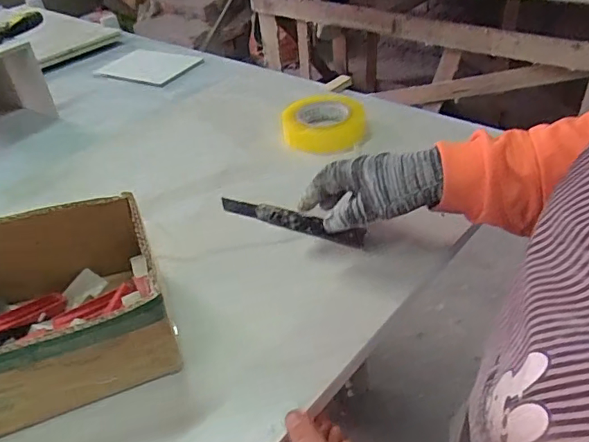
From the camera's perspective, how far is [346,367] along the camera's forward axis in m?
0.453

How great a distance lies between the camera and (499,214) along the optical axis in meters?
0.487

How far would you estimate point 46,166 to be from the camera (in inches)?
31.55

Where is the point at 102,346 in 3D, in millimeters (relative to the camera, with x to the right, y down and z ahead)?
(-153, 99, 404)

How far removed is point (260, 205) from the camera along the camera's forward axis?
0.624 metres

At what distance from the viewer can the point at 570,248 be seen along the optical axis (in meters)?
0.333

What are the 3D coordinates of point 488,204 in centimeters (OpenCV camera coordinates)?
(18.4, -1.5, 48.2)

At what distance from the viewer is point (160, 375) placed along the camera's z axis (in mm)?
456

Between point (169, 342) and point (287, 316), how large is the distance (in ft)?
0.406

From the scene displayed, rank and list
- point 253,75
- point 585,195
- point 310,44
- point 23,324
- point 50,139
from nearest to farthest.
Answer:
point 585,195, point 23,324, point 50,139, point 253,75, point 310,44

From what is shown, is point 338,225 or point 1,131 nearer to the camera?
point 338,225

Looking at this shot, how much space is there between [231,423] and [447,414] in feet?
3.591

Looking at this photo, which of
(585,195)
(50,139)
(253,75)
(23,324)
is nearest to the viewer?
(585,195)

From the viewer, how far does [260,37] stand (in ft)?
8.403

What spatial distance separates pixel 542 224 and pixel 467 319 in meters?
1.260

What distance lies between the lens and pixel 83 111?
0.971 meters

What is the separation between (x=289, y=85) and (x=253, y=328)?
1.834 ft

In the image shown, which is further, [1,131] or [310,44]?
[310,44]

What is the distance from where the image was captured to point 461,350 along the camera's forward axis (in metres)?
1.479

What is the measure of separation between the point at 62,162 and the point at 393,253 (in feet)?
1.800

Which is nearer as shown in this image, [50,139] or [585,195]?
[585,195]

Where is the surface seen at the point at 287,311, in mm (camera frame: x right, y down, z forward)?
(-7, 91, 512)

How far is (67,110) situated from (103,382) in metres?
0.722
